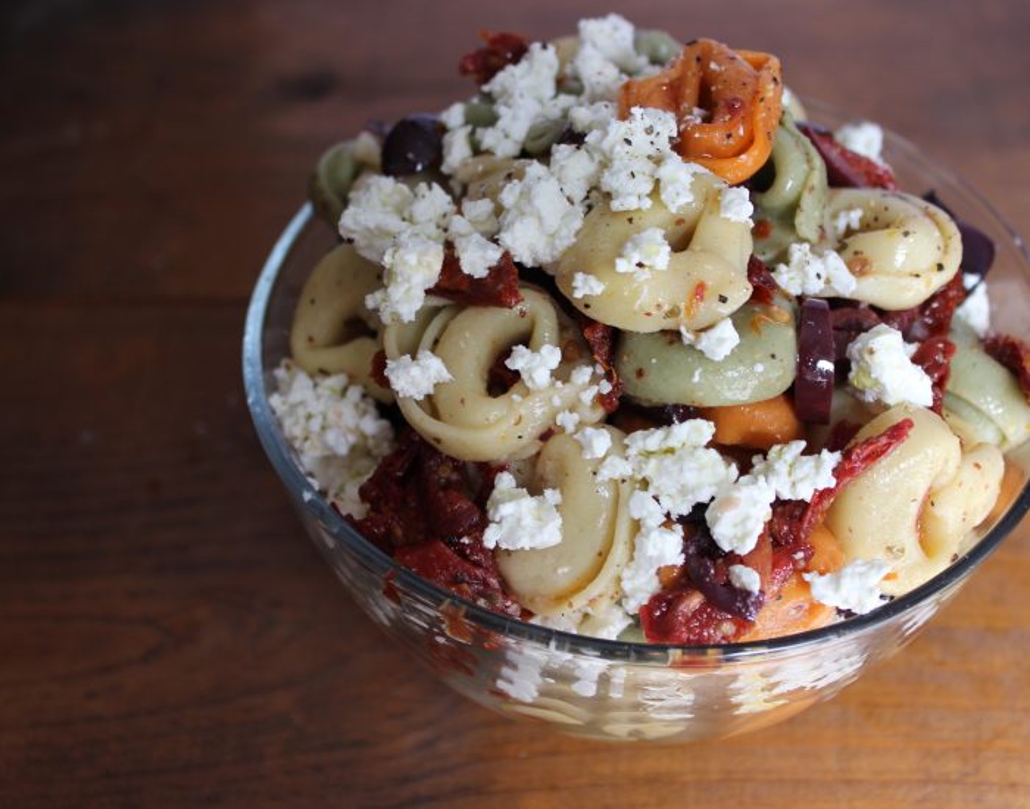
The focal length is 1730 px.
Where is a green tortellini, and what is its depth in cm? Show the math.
Location: (709, 377)
Opposite edges: (620, 377), (796, 350)
Apparent span = sqrt((796 - 620)^2 + (377 - 350)^2) = 178 px
Physical span: about 2.5 cm
Distance = focal length * physical span / apparent span = 1730 * 2.5 / 178 = 24.3 cm
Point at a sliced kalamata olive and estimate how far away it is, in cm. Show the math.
Location: (814, 362)
Opposite edges: (814, 422), (815, 297)
Apparent span = sqrt((815 - 814)^2 + (422 - 297)^2) = 125 px
Physical span: about 1.8 cm
Distance = focal length * physical span / apparent span = 1730 * 1.8 / 125 = 24.9 cm
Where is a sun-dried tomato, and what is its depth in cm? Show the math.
Location: (848, 164)
Opposite edges: (798, 127), (895, 190)
Apparent span = sqrt((895 - 798)^2 + (190 - 127)^2) = 116 px
Physical span: about 1.9 cm
Distance = focal length * physical span / apparent span = 1730 * 1.9 / 116 = 28.3 cm
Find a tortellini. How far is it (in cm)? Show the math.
Location: (471, 366)
Opposite edges: (389, 358), (595, 378)
Apparent span = sqrt((595 - 389)^2 + (378 - 358)^2) = 207 px
Physical span: about 3.0 cm
Distance = focal length * physical span / apparent span = 1730 * 3.0 / 207 = 25.1 cm
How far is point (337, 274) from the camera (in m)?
0.28
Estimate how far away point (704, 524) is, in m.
0.24
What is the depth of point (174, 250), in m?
0.37
